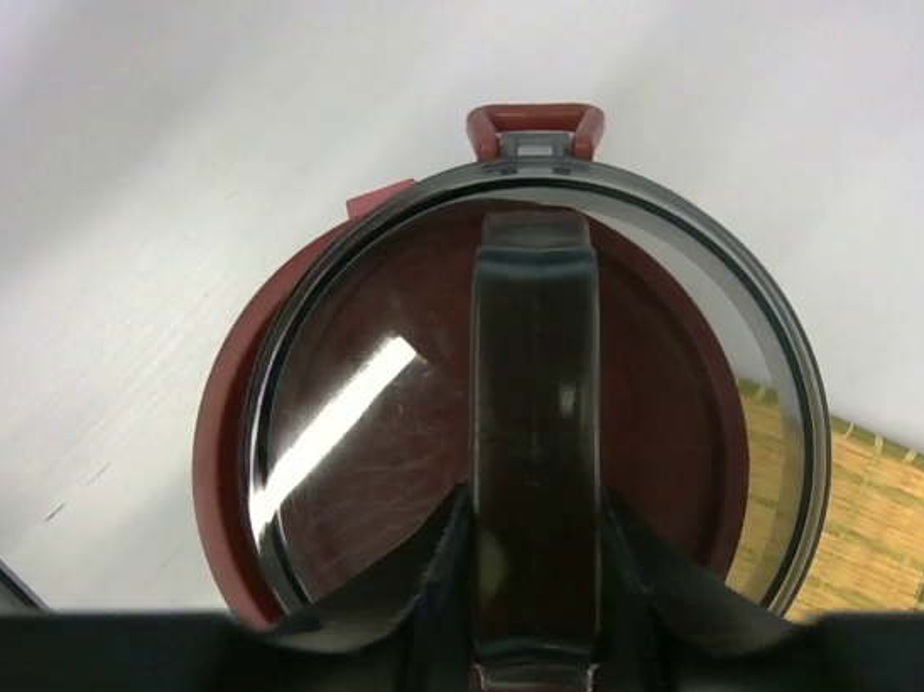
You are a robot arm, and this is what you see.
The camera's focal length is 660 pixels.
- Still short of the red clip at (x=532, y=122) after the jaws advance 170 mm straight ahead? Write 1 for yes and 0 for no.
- 0
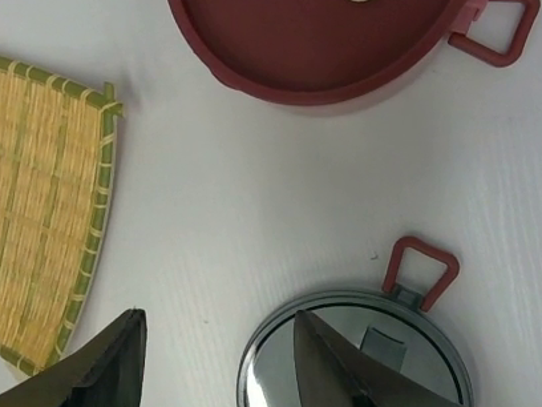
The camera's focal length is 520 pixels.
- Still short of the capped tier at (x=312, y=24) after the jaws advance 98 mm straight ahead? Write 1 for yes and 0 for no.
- 1
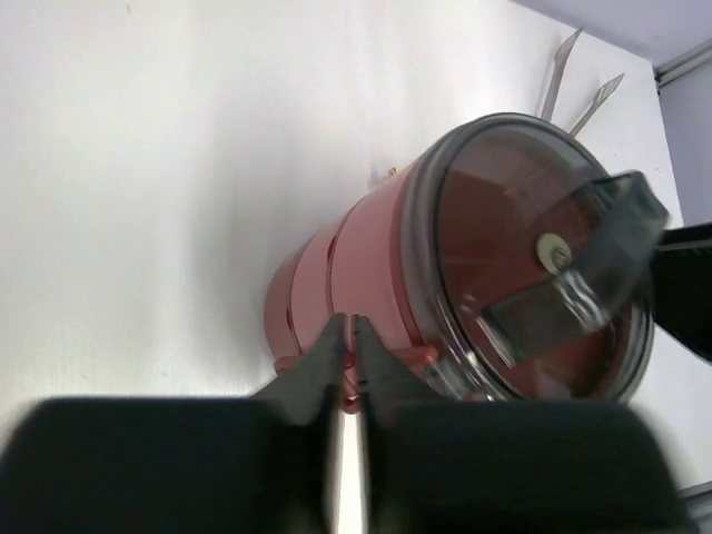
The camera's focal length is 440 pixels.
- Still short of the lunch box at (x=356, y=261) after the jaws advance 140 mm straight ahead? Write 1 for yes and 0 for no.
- 0
